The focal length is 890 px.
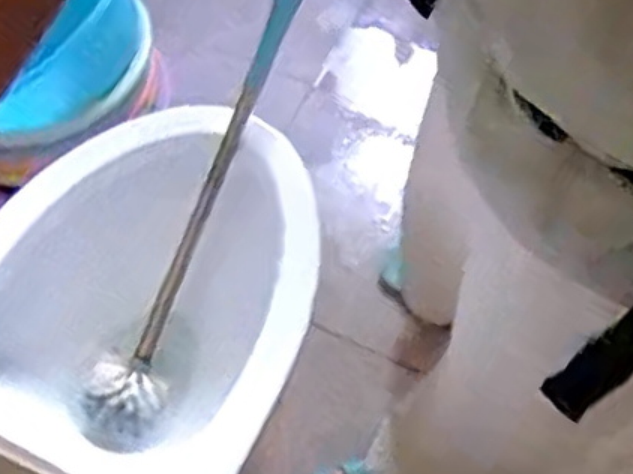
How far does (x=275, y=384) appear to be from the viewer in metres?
0.860

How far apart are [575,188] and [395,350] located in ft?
2.786

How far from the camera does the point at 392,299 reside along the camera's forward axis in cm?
131.3

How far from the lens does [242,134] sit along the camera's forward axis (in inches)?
39.28

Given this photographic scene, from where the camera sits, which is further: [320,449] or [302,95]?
[320,449]

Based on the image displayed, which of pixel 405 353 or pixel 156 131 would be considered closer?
pixel 156 131

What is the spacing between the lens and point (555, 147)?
1.468 ft

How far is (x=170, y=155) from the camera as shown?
1019mm

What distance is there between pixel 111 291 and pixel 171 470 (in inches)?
8.20

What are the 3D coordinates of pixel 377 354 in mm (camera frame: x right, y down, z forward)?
(87, 169, 1286)

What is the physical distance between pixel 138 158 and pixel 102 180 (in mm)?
49

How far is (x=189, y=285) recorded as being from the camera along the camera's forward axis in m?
1.002

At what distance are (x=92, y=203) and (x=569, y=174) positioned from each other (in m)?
0.648

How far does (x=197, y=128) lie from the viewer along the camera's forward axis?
102.4 cm

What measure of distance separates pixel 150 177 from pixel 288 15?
9.44 inches

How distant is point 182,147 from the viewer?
40.33 inches

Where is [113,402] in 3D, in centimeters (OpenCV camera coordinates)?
(-22.4, 18.3, 98.1)

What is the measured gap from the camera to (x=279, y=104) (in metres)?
0.997

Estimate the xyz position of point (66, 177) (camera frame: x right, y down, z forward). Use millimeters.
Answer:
(-273, -65, 965)

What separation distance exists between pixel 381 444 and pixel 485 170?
2.401ft
